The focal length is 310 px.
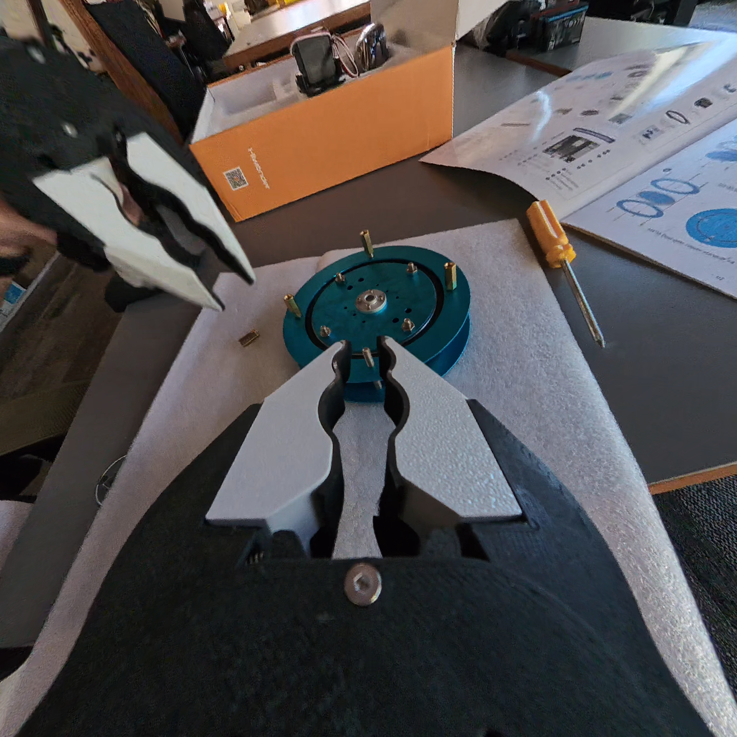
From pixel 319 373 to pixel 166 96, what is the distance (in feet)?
6.593

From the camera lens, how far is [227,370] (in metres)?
0.230

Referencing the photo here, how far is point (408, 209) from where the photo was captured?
30.8 cm

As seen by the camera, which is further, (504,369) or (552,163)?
(552,163)

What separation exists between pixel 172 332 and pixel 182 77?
6.882 feet

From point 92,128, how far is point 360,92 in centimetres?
25.2

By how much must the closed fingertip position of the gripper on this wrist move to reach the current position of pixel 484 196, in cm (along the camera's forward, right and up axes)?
(13.6, 11.0, 14.8)

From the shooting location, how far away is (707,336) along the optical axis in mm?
164

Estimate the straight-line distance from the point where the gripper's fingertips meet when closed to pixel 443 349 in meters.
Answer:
0.051

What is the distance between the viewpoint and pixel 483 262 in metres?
0.234

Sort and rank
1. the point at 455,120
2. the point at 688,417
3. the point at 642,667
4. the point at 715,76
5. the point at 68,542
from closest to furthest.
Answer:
the point at 642,667 → the point at 688,417 → the point at 68,542 → the point at 715,76 → the point at 455,120

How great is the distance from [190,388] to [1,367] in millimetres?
2450

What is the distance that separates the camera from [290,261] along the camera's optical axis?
0.979ft

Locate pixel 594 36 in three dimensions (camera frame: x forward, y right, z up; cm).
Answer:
(48.0, 35.1, 51.5)

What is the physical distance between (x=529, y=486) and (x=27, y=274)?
3.476 meters

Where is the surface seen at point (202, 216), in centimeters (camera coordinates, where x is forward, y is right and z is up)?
(20.0, -10.7, 9.8)

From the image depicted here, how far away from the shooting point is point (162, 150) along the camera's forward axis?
0.194m

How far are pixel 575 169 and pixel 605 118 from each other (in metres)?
0.080

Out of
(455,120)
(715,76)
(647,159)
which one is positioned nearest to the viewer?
(647,159)

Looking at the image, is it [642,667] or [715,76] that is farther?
[715,76]

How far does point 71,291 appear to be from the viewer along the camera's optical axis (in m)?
2.094

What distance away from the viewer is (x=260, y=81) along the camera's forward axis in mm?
519

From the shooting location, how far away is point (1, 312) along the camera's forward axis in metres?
2.045

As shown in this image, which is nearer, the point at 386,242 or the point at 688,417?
the point at 688,417

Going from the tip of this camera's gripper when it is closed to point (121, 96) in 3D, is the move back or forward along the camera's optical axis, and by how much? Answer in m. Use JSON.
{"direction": "forward", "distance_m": 0.033}

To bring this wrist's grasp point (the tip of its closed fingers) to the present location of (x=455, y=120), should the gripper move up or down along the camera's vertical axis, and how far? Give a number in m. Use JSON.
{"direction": "up", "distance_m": 0.319}

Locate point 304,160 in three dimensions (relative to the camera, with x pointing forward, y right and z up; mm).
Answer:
(349, -72, 234)
